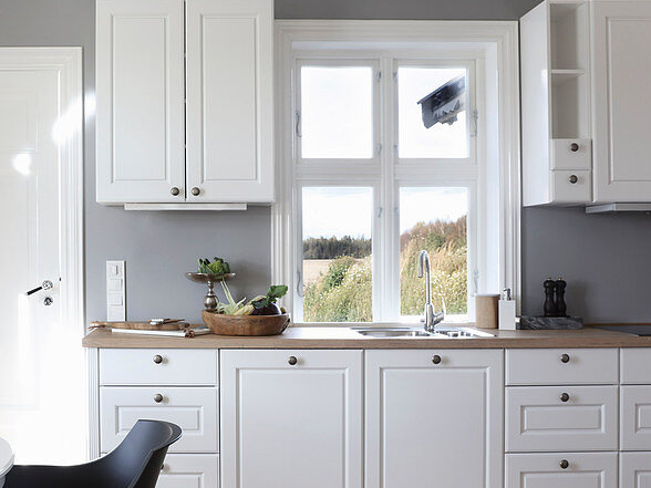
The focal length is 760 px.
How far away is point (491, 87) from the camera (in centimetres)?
382

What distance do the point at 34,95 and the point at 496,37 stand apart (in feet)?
7.22

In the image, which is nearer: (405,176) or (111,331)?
(111,331)

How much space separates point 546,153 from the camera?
345 centimetres

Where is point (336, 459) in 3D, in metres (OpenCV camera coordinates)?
(0.04, 0.87, 3.05)

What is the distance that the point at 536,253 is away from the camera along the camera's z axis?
12.3ft

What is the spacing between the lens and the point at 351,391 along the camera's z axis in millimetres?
3057

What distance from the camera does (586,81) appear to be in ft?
11.3

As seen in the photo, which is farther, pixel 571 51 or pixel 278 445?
pixel 571 51

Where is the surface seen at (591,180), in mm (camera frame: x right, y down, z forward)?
(1145, -269, 3434)

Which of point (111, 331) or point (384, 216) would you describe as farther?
point (384, 216)

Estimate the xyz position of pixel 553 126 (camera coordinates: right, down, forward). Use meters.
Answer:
(1.01, -0.52, 3.55)

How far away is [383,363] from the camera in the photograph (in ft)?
10.1

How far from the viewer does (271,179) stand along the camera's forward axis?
328 cm

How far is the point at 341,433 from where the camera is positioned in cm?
306

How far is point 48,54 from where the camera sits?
3501mm

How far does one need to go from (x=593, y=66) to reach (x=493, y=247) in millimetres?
916

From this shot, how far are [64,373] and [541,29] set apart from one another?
268 centimetres

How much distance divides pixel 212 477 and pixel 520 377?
131cm

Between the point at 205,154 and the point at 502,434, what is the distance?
1.69 meters

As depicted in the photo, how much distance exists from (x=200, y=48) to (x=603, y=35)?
1.74 meters
